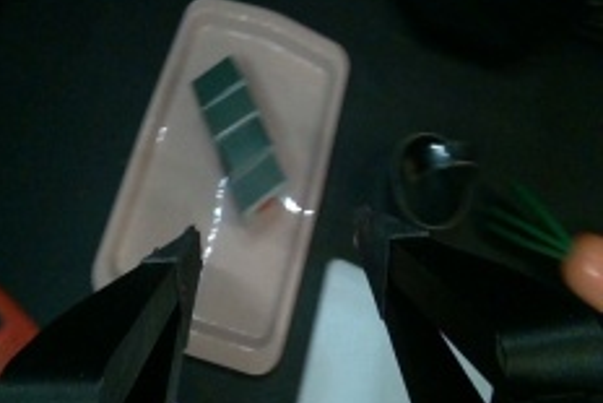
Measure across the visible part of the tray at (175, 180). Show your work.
Real size ≈ 15.6 cm
Opposite edges: (134, 151), (316, 212)
Size in the image = √((316 − 134)² + (212 − 151)²) = 192 px
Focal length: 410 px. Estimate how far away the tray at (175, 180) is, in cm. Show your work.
Distance from the camera = focal length × real size / size in the image = 410 × 15.6 / 192 = 33.3 cm
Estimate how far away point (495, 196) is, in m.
0.336
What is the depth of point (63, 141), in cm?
34.7
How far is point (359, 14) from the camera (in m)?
0.382
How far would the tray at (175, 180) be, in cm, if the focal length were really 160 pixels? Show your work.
Distance from the camera = focal length × real size / size in the image = 160 × 15.6 / 192 = 13.0 cm
